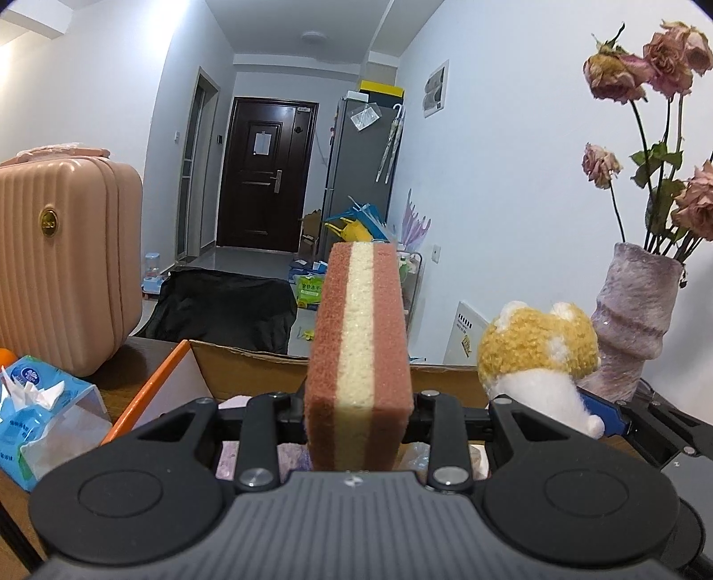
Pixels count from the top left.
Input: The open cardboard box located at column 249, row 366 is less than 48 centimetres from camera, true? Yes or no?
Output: yes
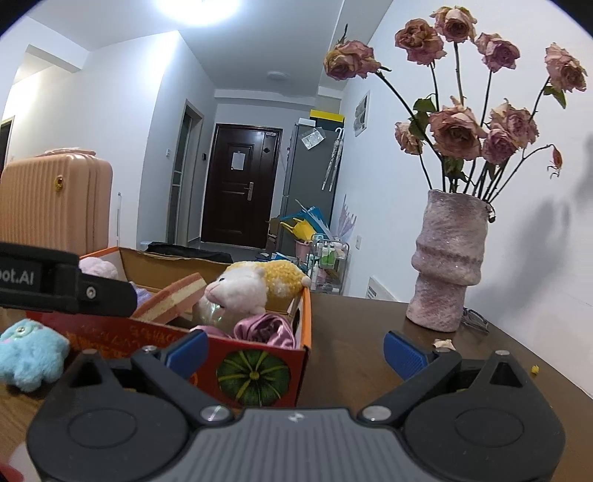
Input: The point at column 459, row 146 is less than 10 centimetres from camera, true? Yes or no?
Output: no
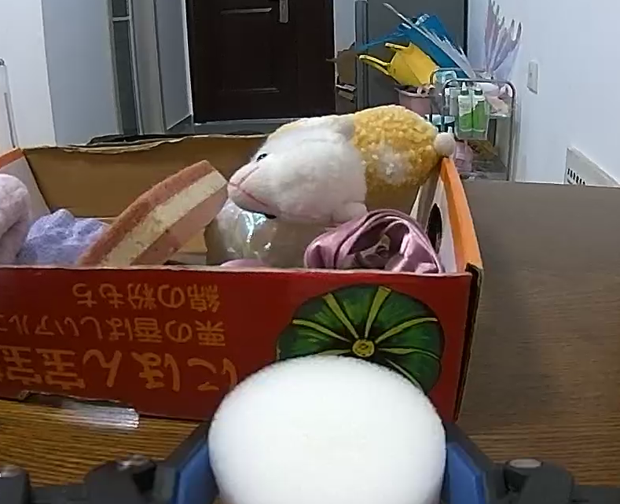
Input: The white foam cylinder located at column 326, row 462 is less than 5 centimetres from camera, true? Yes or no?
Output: no
